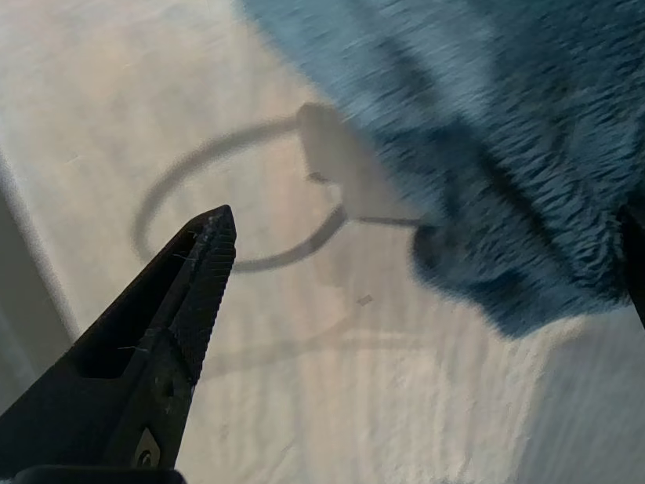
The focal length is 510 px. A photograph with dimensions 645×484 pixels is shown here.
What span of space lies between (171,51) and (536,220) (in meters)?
0.128

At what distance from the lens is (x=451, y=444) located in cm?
25.3

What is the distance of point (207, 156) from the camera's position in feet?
0.642

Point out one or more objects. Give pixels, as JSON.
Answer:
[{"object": "fuzzy cloth", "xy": [530, 159]}]

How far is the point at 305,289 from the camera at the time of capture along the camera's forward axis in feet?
0.723

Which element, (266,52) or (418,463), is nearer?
(266,52)

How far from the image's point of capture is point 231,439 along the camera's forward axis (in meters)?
0.305

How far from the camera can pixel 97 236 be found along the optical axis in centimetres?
23.7

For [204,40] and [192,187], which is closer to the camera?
[204,40]

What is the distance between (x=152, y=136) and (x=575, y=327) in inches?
6.96

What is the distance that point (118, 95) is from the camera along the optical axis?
0.192 m

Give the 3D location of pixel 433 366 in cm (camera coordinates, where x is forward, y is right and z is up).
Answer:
(22.5, 5.0, -5.6)

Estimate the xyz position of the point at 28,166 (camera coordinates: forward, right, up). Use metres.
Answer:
(0.224, -0.119, 0.030)

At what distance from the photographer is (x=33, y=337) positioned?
265 mm

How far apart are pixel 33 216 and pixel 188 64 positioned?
0.114 meters

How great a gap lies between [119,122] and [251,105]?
0.054 metres

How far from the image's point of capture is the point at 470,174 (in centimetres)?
13.1

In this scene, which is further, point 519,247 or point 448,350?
point 448,350
